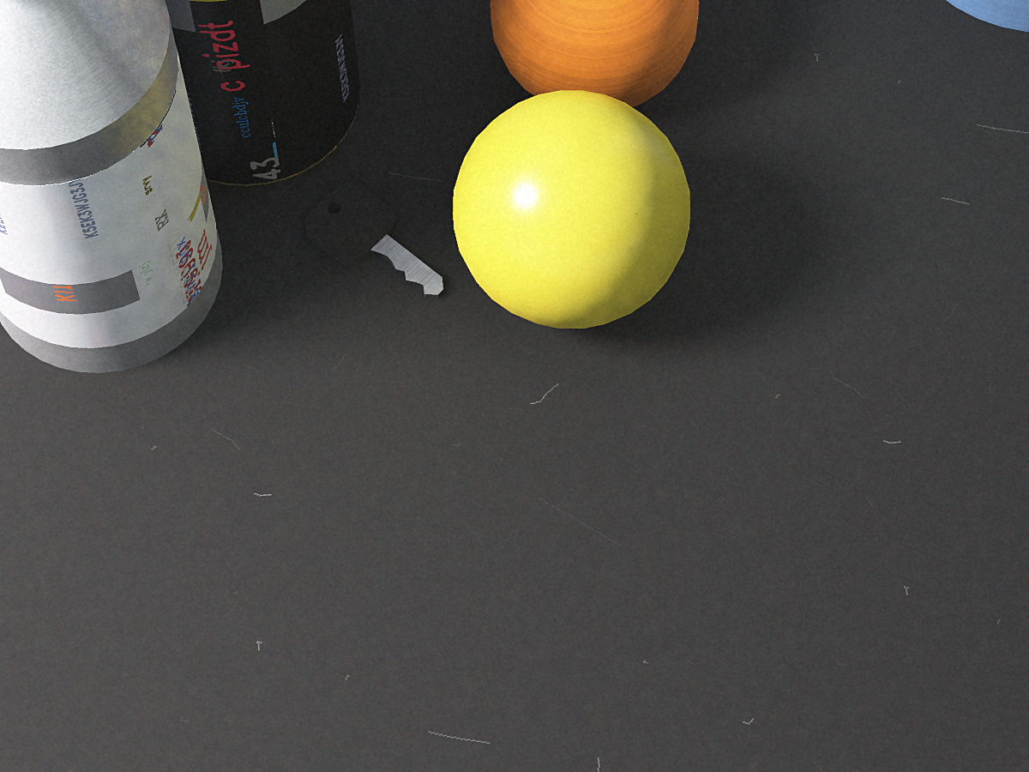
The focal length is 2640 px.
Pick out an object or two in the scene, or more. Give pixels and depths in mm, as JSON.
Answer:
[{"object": "ball", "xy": [571, 209], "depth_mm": 708}]

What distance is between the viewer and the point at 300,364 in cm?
75.8

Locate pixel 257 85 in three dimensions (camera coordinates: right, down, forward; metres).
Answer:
(-0.072, -0.084, 0.737)

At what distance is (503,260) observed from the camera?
0.718 meters

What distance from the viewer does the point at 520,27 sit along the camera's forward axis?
75.9 cm

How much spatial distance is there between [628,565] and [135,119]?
183 millimetres

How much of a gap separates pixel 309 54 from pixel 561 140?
0.079 m

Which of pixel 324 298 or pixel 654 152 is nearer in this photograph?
pixel 654 152

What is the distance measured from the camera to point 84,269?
2.317 feet

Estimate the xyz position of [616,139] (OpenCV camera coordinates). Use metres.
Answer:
(0.028, -0.067, 0.715)

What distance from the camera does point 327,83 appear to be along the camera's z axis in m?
0.758

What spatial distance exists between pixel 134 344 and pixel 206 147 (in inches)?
2.48

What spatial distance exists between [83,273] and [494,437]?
124 millimetres

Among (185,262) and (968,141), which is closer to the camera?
(185,262)

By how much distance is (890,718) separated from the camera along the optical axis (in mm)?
704

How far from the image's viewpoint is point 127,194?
2.247 ft

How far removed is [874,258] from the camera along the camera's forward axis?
0.771 metres

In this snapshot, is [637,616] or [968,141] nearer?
[637,616]
